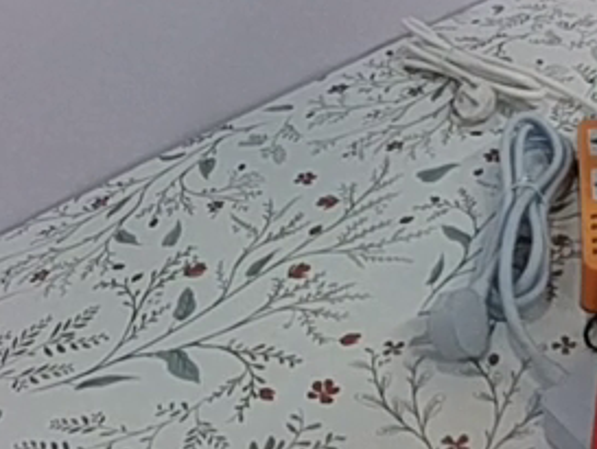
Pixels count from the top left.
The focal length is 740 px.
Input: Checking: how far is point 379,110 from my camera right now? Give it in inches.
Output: 24.5 inches
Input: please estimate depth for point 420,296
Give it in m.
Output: 0.431 meters
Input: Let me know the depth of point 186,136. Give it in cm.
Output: 65.7 centimeters
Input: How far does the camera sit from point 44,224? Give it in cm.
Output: 59.2 centimeters
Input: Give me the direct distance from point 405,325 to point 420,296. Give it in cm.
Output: 2.5 centimeters
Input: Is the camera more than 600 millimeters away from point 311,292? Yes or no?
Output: No
